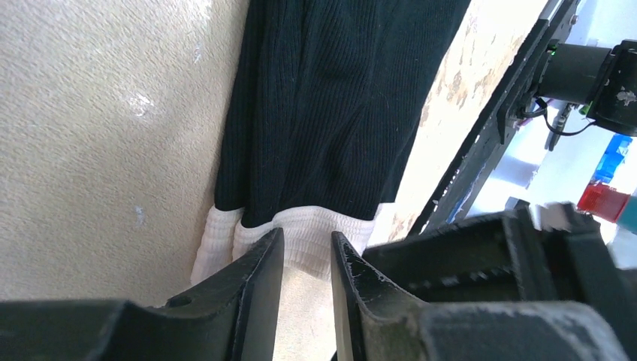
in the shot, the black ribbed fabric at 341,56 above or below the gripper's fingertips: above
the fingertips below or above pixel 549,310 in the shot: above
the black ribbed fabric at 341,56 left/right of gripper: right
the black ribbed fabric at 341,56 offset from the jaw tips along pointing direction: 4 cm
